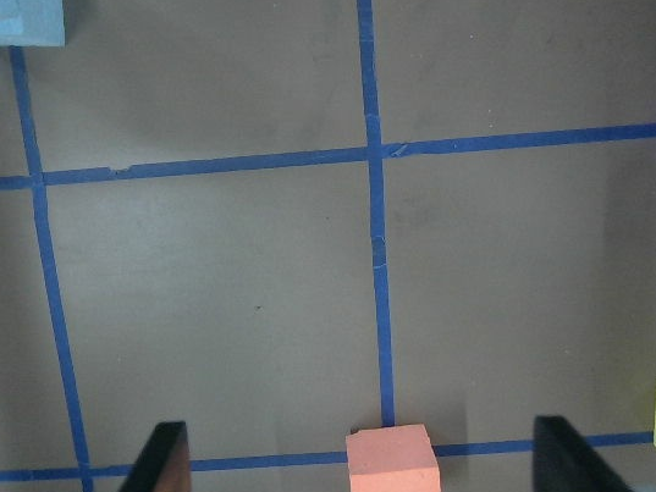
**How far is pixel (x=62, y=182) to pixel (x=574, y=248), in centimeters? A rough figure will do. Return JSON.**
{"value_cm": 37}

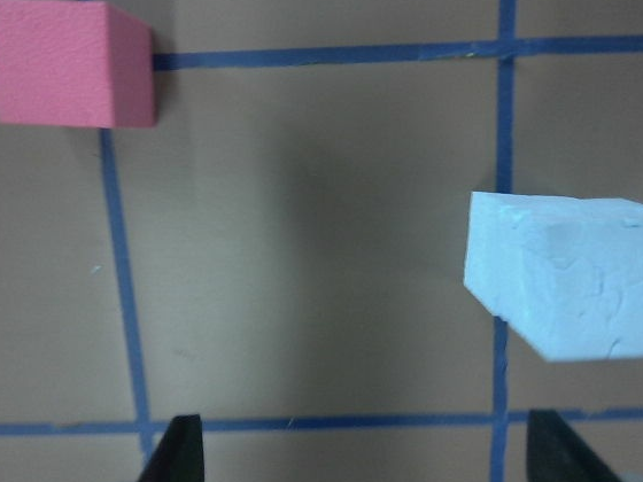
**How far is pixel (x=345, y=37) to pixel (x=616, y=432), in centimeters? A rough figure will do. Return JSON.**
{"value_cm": 35}

